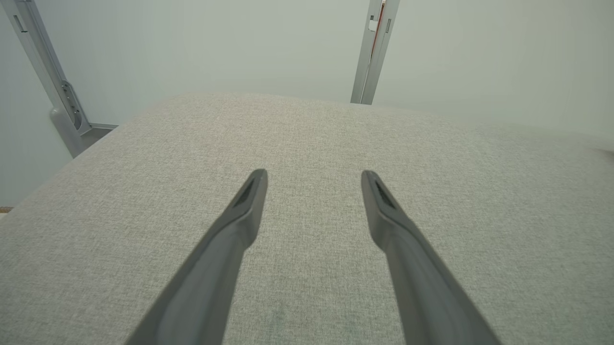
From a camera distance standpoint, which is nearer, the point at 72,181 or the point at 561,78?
the point at 72,181

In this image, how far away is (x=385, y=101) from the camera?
766mm

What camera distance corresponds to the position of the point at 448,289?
0.058m

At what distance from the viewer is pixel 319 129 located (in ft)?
1.135

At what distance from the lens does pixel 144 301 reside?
6.21 inches

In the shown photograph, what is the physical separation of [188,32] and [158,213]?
26.54 inches

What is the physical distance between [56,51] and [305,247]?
106.8cm

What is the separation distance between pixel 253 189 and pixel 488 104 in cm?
93.1

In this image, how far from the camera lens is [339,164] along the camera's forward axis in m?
0.280

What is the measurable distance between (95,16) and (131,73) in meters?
0.178

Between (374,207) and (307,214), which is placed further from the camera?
(307,214)

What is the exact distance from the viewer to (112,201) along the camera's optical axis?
0.717 feet

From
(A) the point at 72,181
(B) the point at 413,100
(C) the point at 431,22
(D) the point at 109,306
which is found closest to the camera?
(D) the point at 109,306

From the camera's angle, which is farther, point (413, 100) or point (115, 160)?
point (413, 100)

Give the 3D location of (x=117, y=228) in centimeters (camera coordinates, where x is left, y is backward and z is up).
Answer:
(16.3, -19.6, -5.5)

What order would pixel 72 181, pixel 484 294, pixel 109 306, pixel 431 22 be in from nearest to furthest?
pixel 109 306 < pixel 484 294 < pixel 72 181 < pixel 431 22

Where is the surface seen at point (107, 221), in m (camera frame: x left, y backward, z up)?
(0.177, -0.202, -0.051)

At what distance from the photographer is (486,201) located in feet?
0.817

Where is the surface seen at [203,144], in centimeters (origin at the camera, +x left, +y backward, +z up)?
(13.1, -29.7, 2.6)

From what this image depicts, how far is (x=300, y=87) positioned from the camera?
75.9cm

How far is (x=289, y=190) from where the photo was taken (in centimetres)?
24.0

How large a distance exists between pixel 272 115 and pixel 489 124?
40.8 centimetres

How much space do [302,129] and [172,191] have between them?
186 mm
